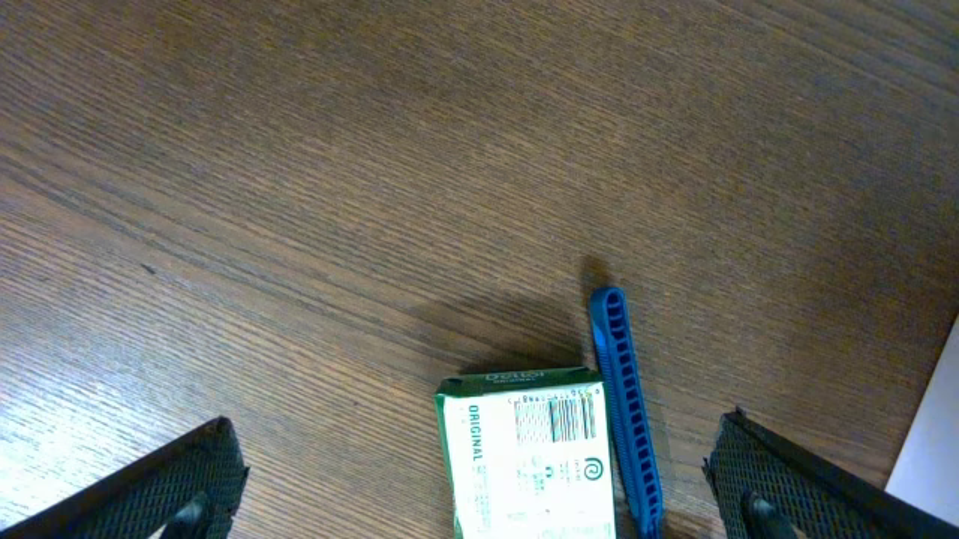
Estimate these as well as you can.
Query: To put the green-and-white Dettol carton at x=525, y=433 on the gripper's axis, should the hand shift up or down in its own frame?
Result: Move down.
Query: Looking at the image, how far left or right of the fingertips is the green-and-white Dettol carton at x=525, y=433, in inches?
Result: Should be 0.6 inches to the right.
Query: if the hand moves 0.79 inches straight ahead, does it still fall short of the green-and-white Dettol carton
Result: yes
